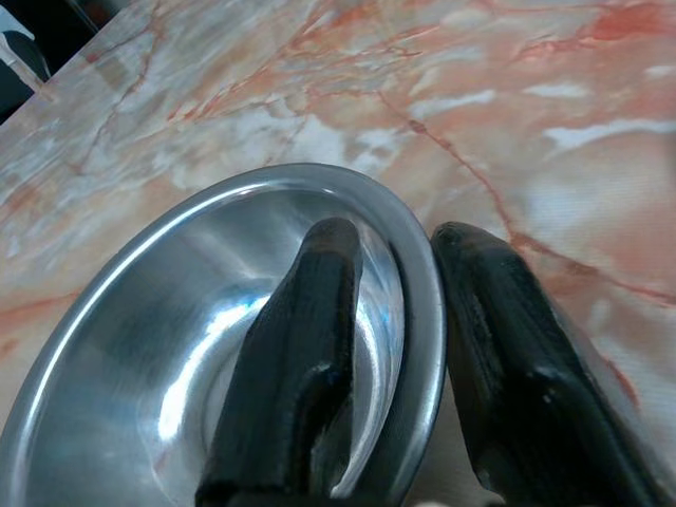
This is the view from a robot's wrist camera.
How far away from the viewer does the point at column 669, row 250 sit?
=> 117 millimeters
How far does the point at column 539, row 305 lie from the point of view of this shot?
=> 65 millimeters
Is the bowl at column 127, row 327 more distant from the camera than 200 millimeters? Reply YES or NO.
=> NO
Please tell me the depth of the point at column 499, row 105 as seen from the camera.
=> 183 millimeters
